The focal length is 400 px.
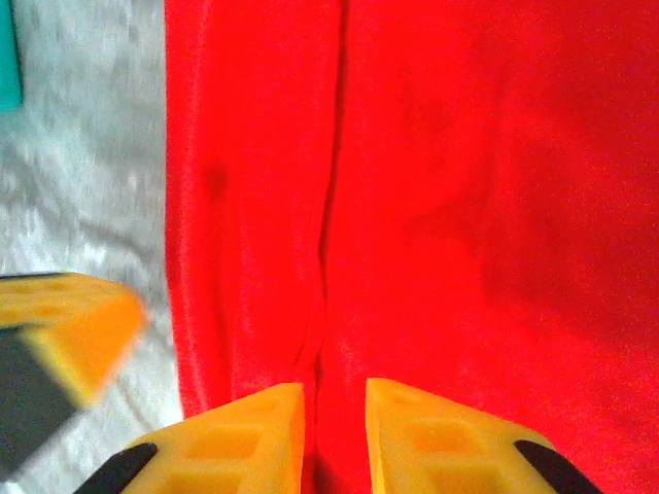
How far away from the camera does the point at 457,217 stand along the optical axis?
0.391 ft

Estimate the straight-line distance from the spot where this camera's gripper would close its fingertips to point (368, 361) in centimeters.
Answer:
5.5

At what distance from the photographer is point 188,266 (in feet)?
0.612

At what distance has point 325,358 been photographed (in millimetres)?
157

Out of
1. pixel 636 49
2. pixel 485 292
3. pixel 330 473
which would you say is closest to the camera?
pixel 636 49

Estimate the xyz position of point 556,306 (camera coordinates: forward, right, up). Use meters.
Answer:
(0.106, 0.060, -0.016)

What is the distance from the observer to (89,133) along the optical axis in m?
0.266

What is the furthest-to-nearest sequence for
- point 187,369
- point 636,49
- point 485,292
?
point 187,369 → point 485,292 → point 636,49

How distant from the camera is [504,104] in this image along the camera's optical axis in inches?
4.32

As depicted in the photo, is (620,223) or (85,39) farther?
(85,39)

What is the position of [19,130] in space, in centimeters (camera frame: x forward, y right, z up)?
(34.3, -26.9, 10.1)

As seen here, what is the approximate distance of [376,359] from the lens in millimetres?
144

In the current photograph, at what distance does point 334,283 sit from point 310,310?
0.017 m

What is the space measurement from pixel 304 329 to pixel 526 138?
0.104m

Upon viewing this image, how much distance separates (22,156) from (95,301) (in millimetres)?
285

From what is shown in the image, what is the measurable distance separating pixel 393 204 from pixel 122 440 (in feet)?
0.988

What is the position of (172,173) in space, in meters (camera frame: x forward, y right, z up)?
(0.198, -0.078, 0.037)

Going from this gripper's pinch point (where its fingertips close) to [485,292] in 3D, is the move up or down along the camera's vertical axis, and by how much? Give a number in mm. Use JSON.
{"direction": "up", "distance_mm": 22}

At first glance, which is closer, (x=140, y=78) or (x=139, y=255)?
(x=140, y=78)

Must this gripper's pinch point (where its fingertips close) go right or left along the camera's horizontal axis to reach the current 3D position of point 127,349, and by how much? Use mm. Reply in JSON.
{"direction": "left", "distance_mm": 79}

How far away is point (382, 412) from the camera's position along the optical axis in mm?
74

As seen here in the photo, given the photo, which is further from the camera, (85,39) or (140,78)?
(85,39)

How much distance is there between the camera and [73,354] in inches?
5.26

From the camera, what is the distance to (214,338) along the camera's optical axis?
191mm

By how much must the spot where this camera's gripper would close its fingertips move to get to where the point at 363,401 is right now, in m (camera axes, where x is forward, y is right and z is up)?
(0.057, 0.011, -0.023)

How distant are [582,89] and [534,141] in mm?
16
